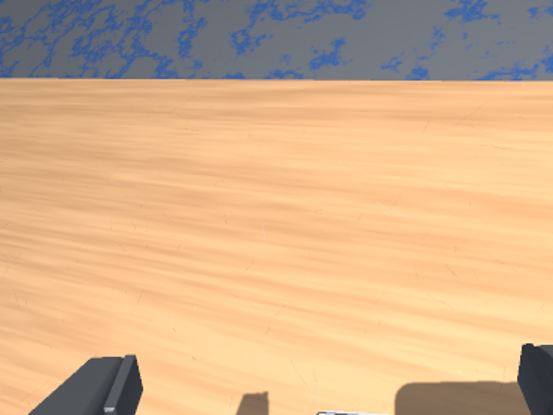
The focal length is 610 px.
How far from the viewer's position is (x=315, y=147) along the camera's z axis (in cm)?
34.0

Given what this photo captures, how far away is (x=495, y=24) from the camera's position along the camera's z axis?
1.203 meters

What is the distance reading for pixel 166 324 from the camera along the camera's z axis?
0.319 metres

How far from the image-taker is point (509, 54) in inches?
45.32

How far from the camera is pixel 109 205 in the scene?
384 mm

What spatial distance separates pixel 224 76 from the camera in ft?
4.789

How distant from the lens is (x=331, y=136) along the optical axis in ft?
1.113

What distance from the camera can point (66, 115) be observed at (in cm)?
45.2
